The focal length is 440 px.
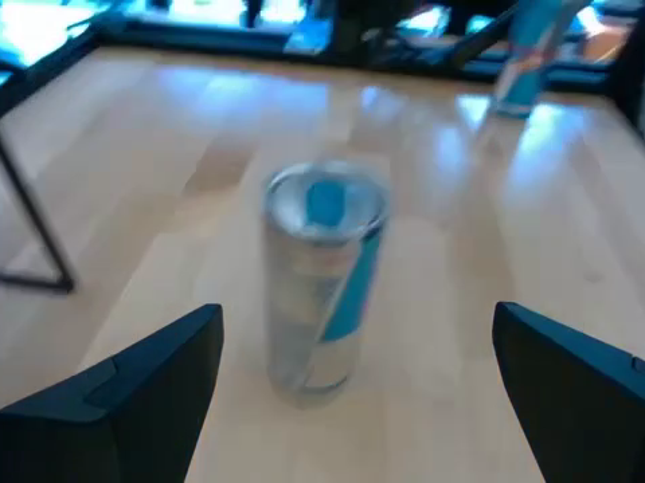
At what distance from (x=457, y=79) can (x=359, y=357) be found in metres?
0.463

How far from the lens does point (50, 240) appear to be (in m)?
0.261

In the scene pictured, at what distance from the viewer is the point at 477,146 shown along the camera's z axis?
18.77 inches

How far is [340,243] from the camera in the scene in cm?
16.9

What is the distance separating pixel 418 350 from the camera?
283mm

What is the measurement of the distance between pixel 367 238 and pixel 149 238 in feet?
0.756

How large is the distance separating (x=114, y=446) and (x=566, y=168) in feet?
1.631

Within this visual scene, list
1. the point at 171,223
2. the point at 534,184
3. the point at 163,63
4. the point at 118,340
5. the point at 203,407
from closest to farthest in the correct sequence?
the point at 203,407, the point at 118,340, the point at 171,223, the point at 534,184, the point at 163,63

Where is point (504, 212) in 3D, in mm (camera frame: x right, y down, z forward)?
(163, -26, 395)

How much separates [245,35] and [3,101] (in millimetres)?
325

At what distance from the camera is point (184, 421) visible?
0.082 meters

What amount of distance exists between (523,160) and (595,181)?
0.071 metres

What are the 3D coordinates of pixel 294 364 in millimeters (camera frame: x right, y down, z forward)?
(-15, 66, 232)

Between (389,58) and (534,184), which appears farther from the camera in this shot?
(389,58)

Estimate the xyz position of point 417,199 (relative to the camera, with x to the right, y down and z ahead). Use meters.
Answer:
(0.086, -0.039, 0.402)

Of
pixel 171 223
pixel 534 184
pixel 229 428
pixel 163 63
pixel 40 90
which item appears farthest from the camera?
pixel 163 63

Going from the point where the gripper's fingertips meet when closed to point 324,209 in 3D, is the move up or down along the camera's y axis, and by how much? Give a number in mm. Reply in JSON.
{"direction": "up", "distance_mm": 33}

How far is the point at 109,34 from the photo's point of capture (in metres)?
0.618

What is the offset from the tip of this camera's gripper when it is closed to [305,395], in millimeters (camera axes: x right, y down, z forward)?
(-16, 71, 146)

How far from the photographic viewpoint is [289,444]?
23.5 centimetres

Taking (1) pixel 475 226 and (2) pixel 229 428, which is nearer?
(2) pixel 229 428

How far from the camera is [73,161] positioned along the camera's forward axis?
41.1 centimetres

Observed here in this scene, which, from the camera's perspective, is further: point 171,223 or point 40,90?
point 40,90

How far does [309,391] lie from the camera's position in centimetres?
25.0

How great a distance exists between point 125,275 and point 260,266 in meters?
0.098

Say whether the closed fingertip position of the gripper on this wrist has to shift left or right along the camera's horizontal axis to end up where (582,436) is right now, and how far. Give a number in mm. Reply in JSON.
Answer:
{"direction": "right", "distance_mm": 37}

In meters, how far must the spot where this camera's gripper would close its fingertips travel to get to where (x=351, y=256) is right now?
0.067
